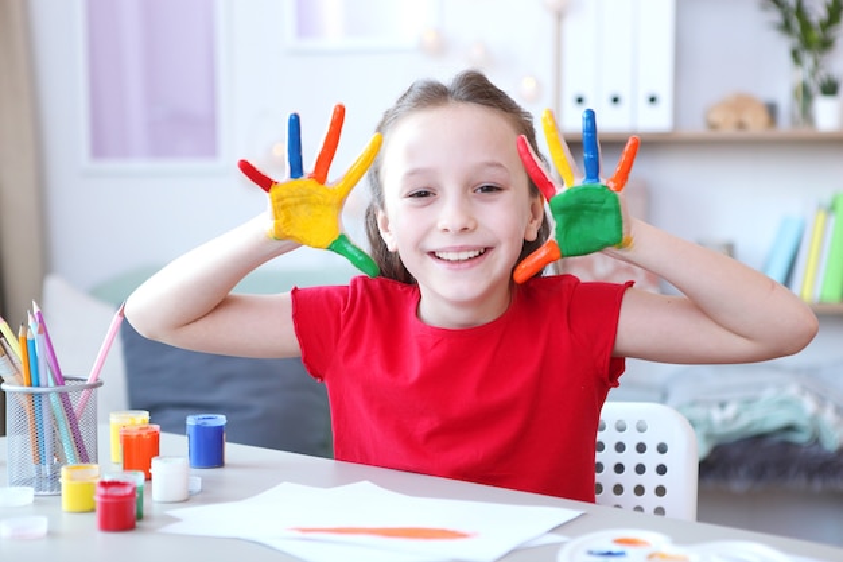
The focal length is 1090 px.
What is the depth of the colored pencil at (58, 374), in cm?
102.5
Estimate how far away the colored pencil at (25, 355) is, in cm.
101.4
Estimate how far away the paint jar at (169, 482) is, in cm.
96.9
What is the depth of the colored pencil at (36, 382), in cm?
101.4
